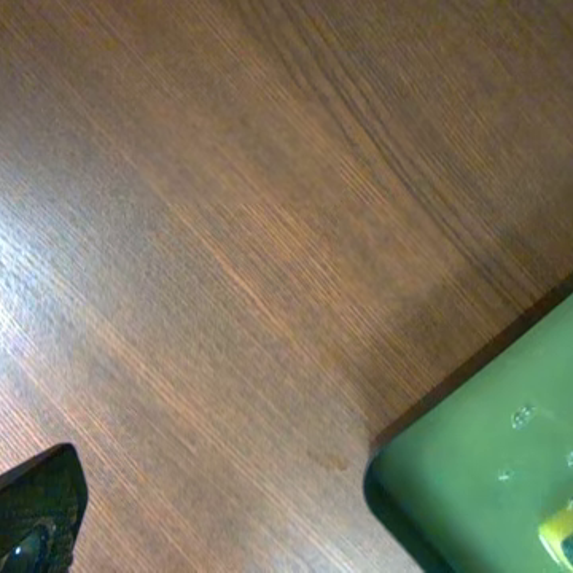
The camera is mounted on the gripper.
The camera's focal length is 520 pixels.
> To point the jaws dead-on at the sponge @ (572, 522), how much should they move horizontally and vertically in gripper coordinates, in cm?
The sideways and vertical offset from the gripper's axis to the sponge @ (572, 522) is 13 cm to the right and 18 cm down.
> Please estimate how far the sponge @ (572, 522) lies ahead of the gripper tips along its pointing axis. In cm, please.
Moving straight along its axis, the tool tip reaches the level of the sponge @ (572, 522) after 13 cm.
